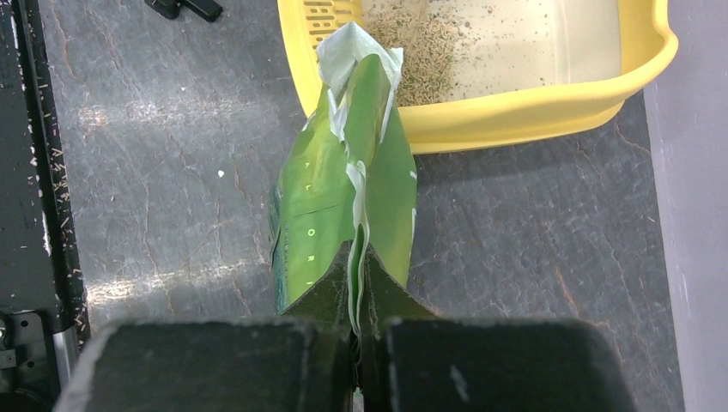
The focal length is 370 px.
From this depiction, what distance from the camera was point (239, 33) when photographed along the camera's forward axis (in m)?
0.41

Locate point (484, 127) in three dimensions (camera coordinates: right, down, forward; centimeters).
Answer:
(11.3, -7.4, 34.2)

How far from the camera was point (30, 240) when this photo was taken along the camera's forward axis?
0.37m

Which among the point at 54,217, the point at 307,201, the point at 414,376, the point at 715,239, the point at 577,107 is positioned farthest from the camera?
the point at 715,239

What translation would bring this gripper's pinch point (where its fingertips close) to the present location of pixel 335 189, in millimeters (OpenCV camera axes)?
(-11, -26, 27)

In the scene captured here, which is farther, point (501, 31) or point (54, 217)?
point (501, 31)

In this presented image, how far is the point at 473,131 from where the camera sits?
34.5 cm

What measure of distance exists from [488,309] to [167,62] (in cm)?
46.2

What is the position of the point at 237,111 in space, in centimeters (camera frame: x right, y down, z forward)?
(-13.7, -10.5, 40.4)

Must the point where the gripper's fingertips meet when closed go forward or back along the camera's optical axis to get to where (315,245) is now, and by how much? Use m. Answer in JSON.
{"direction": "forward", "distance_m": 0.032}

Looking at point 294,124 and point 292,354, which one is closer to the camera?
point 292,354

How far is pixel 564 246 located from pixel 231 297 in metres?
0.41

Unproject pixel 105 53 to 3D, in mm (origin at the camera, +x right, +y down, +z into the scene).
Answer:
(-268, -160, 381)

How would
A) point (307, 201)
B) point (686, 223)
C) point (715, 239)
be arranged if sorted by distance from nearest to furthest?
point (307, 201) < point (715, 239) < point (686, 223)

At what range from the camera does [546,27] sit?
0.47m

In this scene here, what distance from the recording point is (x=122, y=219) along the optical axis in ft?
1.25

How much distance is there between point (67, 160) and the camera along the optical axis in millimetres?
374

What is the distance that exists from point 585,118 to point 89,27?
0.52 m

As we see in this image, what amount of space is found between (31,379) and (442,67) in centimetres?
54.0

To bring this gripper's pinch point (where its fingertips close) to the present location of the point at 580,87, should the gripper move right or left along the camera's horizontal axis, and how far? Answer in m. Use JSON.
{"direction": "right", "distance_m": 0.189}

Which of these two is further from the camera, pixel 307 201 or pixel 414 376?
pixel 307 201

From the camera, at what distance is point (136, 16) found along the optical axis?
1.269 ft

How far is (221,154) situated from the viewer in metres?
0.40

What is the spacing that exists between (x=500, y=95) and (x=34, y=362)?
19.86 inches

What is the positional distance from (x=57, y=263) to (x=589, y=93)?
53.4cm

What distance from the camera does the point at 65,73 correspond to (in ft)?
1.23

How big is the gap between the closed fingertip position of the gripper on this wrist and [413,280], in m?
0.30
